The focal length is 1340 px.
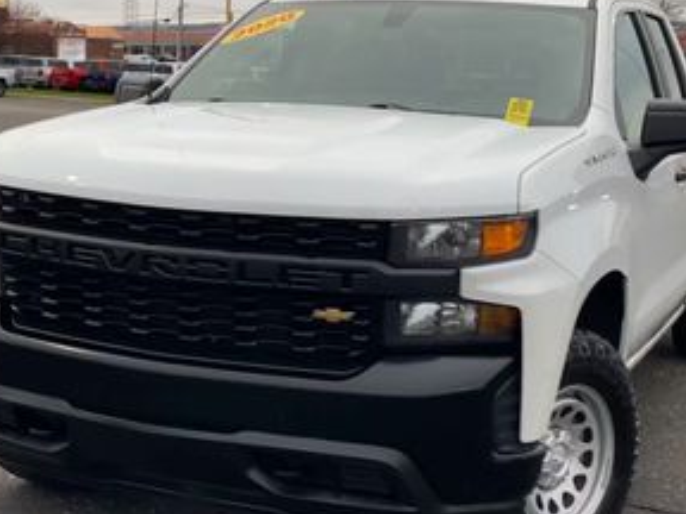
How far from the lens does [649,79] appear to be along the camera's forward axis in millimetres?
5462

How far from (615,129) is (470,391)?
1458mm

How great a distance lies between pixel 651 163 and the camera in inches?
179

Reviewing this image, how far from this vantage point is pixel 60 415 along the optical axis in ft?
11.8

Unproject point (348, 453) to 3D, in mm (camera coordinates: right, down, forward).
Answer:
(15, 491, 3328)

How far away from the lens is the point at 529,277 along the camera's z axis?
3.44m

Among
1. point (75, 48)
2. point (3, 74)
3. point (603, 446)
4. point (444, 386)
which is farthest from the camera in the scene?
point (75, 48)

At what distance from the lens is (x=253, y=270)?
3.39 m

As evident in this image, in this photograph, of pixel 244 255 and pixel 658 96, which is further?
pixel 658 96

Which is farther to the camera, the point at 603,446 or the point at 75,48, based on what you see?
the point at 75,48

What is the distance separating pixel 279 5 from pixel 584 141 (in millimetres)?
1875

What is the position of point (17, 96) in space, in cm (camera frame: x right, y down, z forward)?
(-1354, -669, 5548)

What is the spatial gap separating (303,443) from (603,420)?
1.14 m

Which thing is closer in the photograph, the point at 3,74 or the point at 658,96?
the point at 658,96

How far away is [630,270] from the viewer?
4.31 metres

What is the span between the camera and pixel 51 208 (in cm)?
367

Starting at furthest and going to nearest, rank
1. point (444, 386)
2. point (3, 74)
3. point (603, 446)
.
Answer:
point (3, 74) → point (603, 446) → point (444, 386)

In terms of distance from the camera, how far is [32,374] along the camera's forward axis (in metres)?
3.67

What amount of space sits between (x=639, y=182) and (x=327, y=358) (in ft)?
5.23

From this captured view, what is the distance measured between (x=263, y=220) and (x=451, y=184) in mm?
486

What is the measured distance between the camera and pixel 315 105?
4642mm

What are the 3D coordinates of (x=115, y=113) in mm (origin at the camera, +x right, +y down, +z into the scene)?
(-768, -486, 4506)

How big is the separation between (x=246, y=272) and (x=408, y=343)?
45cm
